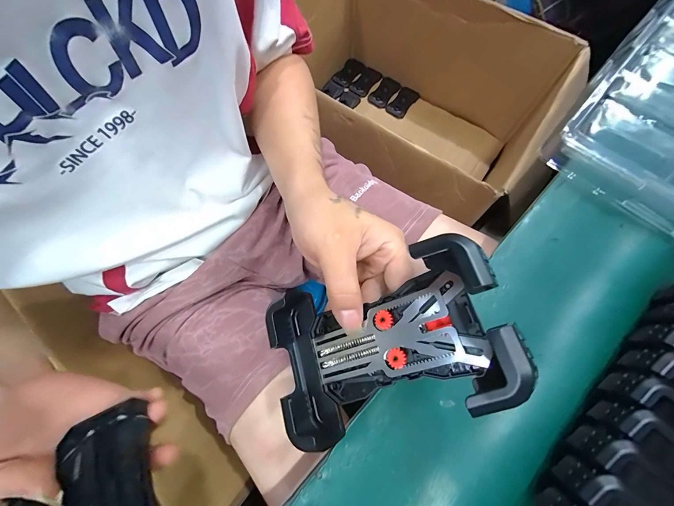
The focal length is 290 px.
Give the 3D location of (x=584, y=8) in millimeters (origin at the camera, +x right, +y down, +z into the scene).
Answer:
(617, -610, 732)

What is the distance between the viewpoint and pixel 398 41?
0.822 m

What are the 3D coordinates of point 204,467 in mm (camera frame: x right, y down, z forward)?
(-185, 301, 410)

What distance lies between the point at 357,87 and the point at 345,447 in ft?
3.119

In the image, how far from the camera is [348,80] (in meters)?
0.907

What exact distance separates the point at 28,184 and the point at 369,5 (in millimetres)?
899

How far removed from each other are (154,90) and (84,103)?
0.153 ft

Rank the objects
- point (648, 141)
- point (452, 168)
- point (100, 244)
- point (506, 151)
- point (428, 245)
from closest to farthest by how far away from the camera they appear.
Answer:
point (428, 245)
point (100, 244)
point (648, 141)
point (452, 168)
point (506, 151)

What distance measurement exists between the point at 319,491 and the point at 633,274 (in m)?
0.306

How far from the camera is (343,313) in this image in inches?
7.38

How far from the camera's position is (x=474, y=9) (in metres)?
0.636

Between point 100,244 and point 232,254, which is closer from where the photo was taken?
point 100,244

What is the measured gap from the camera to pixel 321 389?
0.202 m

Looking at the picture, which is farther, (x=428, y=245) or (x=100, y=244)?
(x=100, y=244)

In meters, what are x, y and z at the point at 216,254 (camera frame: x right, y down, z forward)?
(-0.140, 0.002, 0.339)

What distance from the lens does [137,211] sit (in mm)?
277

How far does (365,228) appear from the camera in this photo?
0.642ft

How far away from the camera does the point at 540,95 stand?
690mm

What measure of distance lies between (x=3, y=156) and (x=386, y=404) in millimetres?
309

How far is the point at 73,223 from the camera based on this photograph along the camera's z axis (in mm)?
245

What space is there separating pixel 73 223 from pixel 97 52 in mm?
137

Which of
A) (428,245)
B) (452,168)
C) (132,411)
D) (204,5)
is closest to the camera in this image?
(428,245)

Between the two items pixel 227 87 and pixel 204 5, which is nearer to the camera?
pixel 204 5
